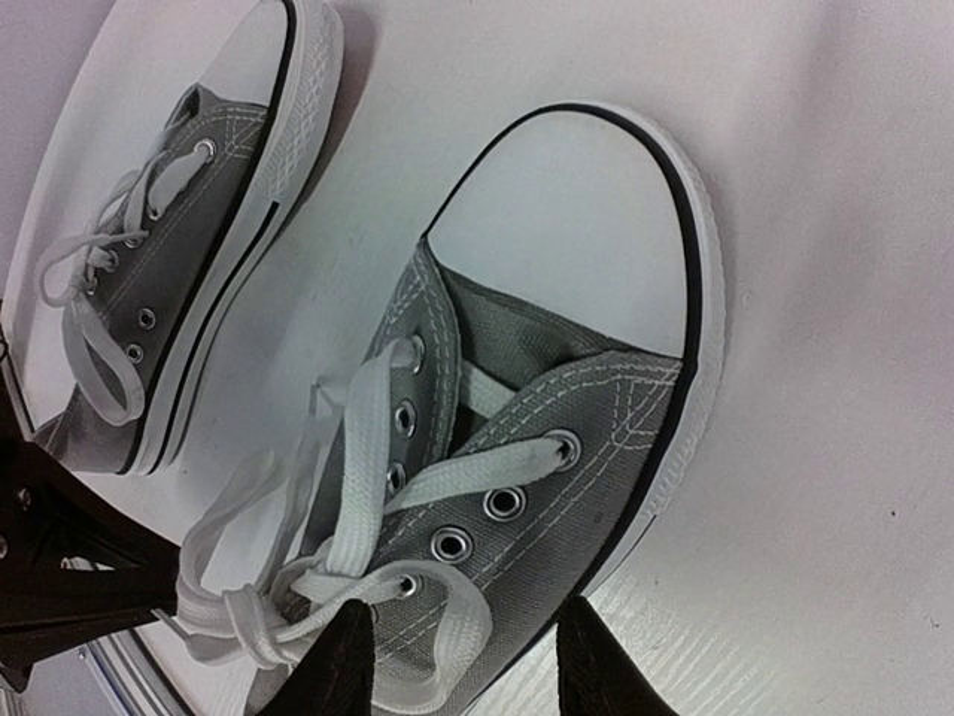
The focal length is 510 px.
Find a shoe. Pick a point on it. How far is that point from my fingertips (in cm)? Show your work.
Where the fingertips would meet: pixel (478, 616), depth ≈ 9.4 cm
Shoe: pixel (531, 396), depth ≈ 10.5 cm
Ahead = object depth − fingertip depth = 10.5 − 9.4 = 1.1 cm
Right of the fingertips ≈ 1.1 cm
Down from the fingertips ≈ -4.4 cm
Total distance = √(ahead² + right² + down²) = √(1.1² + 1.1² + (-4.4)²) = 4.7 cm
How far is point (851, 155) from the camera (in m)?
0.113
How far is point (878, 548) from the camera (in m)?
0.104
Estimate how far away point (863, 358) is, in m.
0.111
